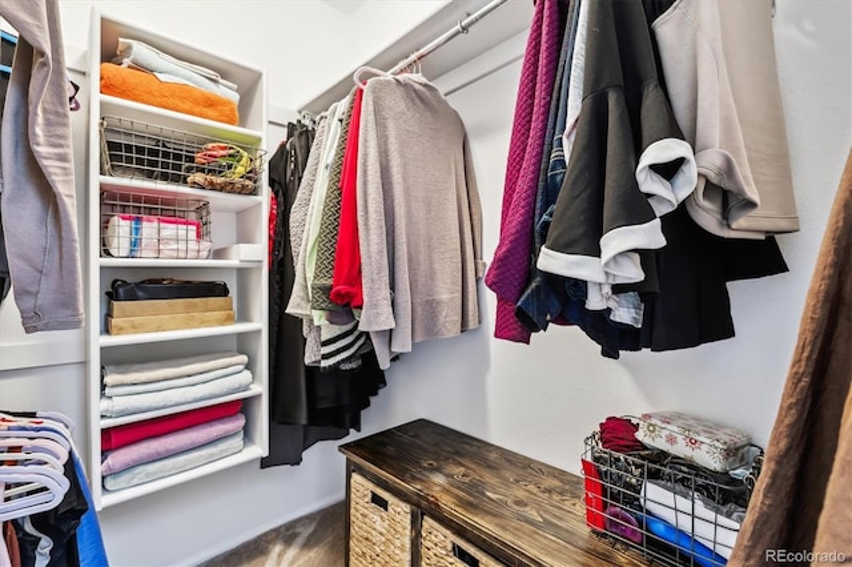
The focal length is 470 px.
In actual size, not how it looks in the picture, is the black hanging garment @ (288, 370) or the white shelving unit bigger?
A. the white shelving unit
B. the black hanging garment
A
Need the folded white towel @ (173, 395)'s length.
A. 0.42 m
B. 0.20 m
A
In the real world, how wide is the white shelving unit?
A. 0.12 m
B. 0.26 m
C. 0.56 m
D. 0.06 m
C
